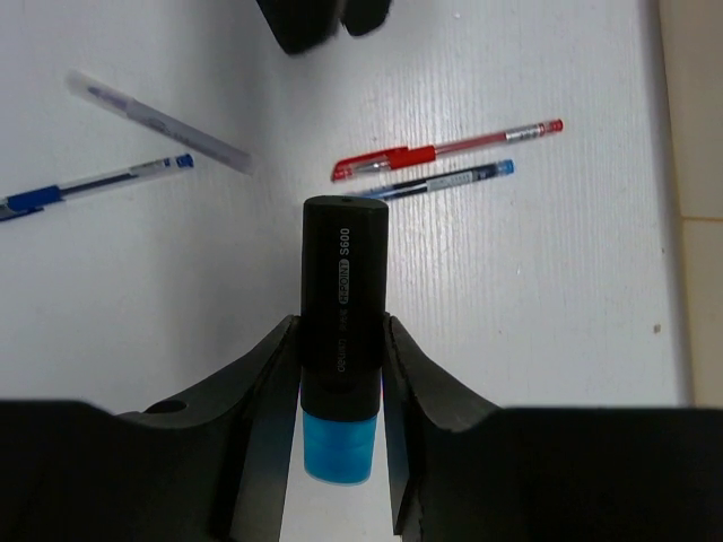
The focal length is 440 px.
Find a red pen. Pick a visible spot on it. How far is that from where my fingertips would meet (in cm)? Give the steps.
Where the fingertips would meet: at (343, 326), depth: about 14.9 cm
Red pen: at (400, 157), depth: about 27.8 cm
Ahead = object depth - fingertip depth = 27.8 - 14.9 = 12.9 cm
Right of the fingertips: about 3.1 cm
Down from the fingertips: about -9.2 cm
Distance = sqrt(ahead^2 + right^2 + down^2) = sqrt(12.9^2 + 3.1^2 + (-9.2)^2) = 16.1 cm
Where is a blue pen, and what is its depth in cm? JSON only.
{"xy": [24, 203], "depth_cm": 27.1}
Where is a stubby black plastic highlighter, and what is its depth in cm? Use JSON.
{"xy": [345, 228], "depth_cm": 12.1}
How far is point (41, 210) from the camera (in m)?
0.276
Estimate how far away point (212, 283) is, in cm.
29.0
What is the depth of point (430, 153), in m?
0.279
